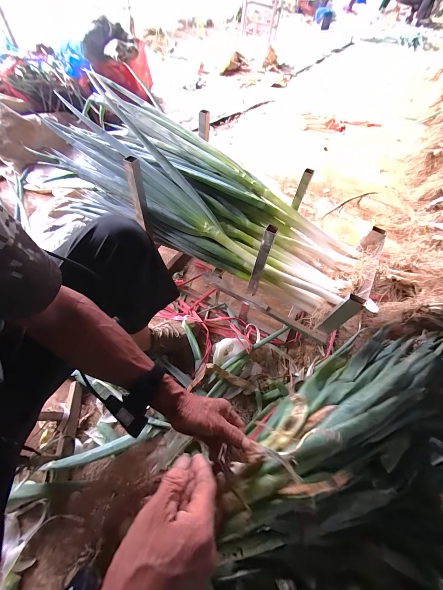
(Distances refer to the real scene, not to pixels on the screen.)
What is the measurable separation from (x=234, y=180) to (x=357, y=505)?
0.817 m

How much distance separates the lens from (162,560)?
0.617 ft

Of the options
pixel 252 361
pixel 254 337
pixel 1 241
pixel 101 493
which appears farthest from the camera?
pixel 254 337

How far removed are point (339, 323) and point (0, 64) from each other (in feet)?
6.481

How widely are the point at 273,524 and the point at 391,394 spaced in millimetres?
365

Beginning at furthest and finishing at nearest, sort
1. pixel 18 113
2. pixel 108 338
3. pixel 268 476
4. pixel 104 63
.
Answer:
pixel 104 63
pixel 18 113
pixel 268 476
pixel 108 338

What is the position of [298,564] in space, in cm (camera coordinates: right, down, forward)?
(15.8, 55.3, 50.1)

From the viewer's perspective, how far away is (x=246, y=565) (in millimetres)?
515

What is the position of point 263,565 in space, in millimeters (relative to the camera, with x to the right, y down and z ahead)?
(88, 574, 519)

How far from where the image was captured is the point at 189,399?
383mm

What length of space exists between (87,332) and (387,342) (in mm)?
889

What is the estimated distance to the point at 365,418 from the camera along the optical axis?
496 millimetres

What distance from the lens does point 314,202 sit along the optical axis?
1360 mm

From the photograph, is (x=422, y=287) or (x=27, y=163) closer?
(x=422, y=287)

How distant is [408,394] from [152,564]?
0.640m

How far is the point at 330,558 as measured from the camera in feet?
1.627

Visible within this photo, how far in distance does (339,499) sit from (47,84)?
204.1 centimetres

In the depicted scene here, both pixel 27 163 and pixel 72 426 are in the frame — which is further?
pixel 27 163

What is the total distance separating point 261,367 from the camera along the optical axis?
800mm

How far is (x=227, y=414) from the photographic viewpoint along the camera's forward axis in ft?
1.323

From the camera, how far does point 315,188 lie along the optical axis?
1415 millimetres

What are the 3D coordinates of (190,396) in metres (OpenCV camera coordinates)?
(-0.049, 0.162, 0.390)

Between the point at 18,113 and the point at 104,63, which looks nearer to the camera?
the point at 18,113
